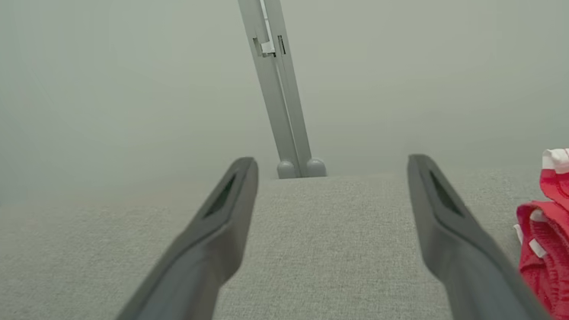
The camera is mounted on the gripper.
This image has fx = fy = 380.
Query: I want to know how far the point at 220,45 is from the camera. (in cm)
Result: Approx. 73.4 cm.
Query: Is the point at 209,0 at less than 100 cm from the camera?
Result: Yes.
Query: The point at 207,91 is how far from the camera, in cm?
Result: Approx. 78.9 cm.
